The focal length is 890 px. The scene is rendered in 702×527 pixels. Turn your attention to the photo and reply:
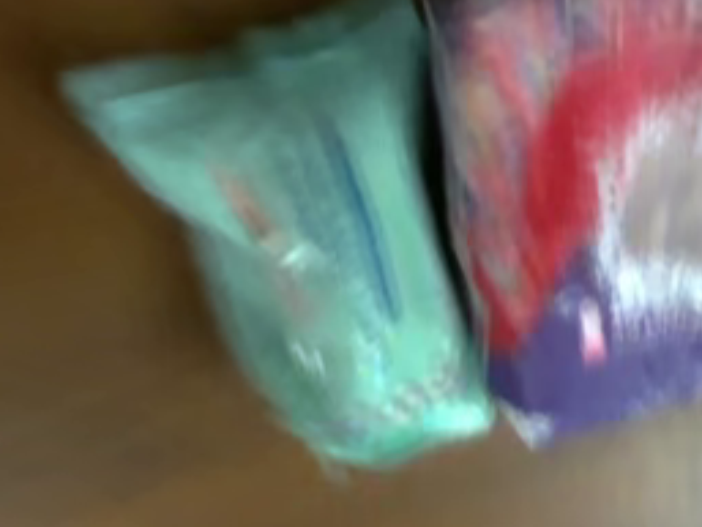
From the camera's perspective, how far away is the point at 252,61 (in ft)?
0.758

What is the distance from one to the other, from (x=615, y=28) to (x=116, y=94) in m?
0.119

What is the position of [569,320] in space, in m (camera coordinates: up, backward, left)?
(-0.015, -0.226, -0.057)

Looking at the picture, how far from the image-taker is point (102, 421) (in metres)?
0.273

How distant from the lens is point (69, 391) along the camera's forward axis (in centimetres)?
26.9

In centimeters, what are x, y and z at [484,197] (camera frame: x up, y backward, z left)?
(1.6, -22.0, -3.4)

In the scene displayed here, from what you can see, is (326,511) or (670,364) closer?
(670,364)

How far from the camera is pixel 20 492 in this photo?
276 mm

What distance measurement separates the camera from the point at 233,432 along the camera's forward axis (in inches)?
11.10

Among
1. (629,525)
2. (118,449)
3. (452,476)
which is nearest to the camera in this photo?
(118,449)

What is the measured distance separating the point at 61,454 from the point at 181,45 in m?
0.125

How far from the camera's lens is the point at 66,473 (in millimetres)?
277

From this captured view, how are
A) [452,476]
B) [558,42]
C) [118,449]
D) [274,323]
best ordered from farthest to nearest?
[452,476]
[118,449]
[274,323]
[558,42]

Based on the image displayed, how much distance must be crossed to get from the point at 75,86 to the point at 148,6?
0.034 meters

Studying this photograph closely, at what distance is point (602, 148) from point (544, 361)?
2.30 inches

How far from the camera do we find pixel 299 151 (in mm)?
221

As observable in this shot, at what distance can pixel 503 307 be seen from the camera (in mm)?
230

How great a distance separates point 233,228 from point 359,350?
0.045m

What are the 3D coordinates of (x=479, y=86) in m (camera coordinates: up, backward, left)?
(0.042, -0.209, -0.031)

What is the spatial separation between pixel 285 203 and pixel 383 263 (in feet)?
0.098

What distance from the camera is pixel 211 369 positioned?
0.902ft

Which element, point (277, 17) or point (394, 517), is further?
point (394, 517)

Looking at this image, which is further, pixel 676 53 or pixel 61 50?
pixel 61 50
